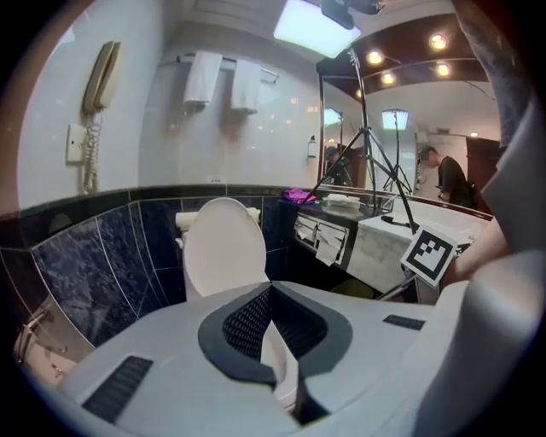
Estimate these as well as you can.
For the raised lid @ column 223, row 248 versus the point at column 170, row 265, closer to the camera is the raised lid @ column 223, row 248.
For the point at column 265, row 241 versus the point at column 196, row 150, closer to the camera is the point at column 196, row 150.
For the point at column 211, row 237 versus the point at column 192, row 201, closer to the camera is the point at column 211, row 237.
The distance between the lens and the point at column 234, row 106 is 20.2 in.
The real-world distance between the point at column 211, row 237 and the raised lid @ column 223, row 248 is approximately 2.8 in.
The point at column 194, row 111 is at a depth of 19.4 in.
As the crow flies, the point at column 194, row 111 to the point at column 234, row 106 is 8.2 in.
